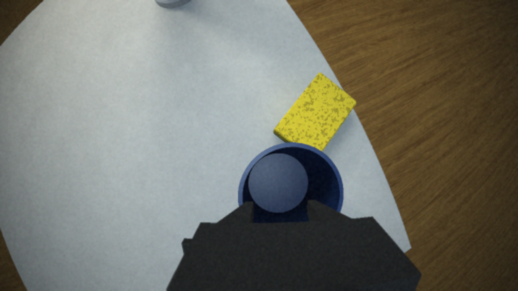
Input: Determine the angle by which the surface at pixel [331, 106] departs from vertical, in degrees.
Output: ~90°
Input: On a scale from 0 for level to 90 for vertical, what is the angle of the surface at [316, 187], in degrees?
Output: ~89°
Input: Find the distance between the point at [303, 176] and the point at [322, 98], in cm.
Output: ~11.4 centimeters
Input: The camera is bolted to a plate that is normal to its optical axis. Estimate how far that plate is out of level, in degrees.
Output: ~4°
